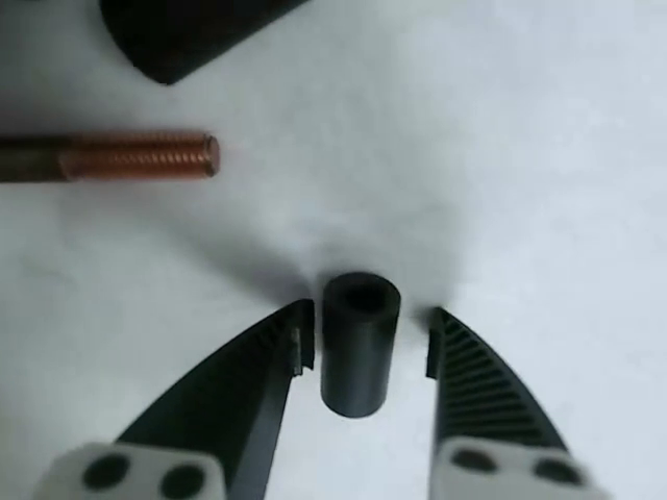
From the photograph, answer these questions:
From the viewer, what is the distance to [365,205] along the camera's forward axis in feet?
0.334

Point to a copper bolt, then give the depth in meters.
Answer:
(137, 157), 0.094 meters

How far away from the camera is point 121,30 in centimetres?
7.7

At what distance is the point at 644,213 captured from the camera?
9.7cm

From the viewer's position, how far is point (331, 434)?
0.161 meters

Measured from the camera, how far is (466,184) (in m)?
0.097

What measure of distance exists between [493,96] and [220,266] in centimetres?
7.4

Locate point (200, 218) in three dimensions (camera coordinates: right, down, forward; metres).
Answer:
(-0.033, -0.008, 0.110)

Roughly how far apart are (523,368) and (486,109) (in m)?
0.078

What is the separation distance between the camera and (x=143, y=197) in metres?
0.108

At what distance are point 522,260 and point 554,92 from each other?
0.039 metres

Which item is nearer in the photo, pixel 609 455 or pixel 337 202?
pixel 337 202

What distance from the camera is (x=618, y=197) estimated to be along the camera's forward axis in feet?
0.314

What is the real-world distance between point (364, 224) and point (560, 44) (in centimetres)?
5.0

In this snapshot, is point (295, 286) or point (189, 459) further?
point (295, 286)

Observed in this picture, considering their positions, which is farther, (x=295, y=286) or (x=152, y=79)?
(x=295, y=286)

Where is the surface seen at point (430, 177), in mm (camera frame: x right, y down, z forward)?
(18, -15, 96)

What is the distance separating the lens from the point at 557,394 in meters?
0.137

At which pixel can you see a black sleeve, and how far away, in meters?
(361, 344), 0.114 meters
